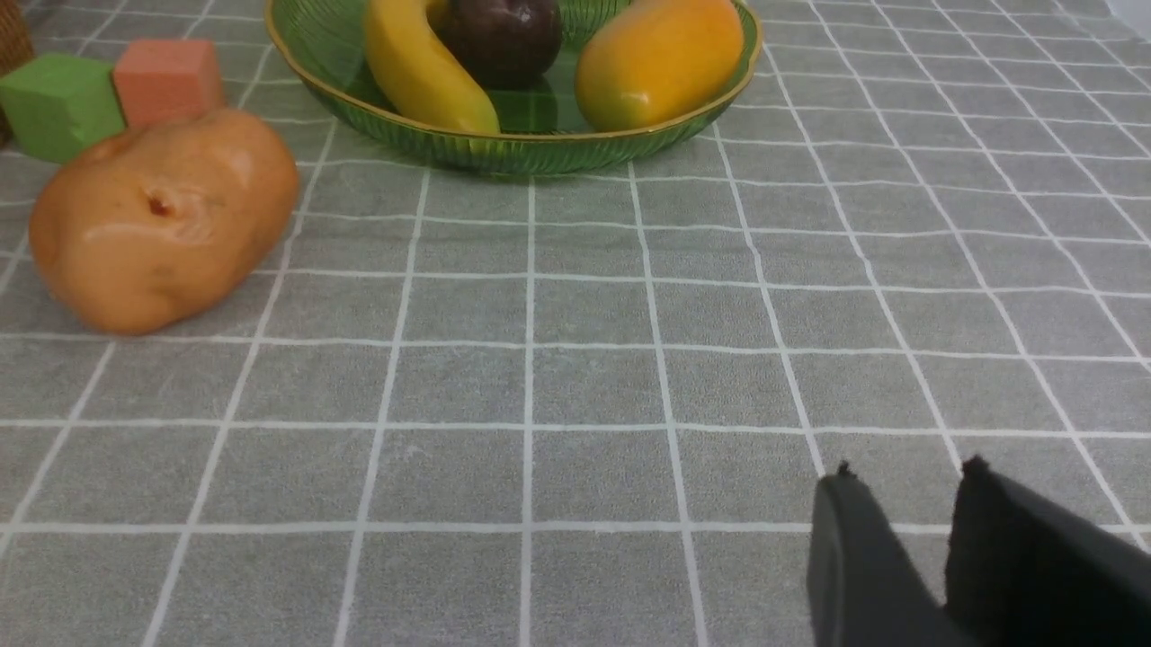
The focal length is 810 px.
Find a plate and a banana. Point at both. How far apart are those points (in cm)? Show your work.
Plate: pixel (549, 145), depth ≈ 35.5 cm
Banana: pixel (425, 82), depth ≈ 37.8 cm
Difference in the image plane ≈ 6.7 cm
Depth difference = 37.8 - 35.5 = 2.3 cm
Distance = √(difference in the image plane² + depth difference²) = √(6.7² + 2.3²) = 7.1 cm
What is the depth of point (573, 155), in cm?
36.5
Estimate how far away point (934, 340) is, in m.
0.32
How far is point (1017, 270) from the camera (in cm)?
35.9
